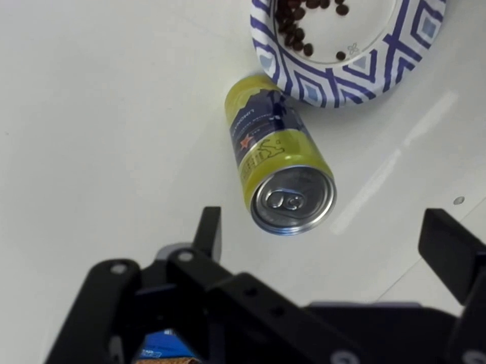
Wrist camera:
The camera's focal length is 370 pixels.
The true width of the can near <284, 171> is 5.4cm.
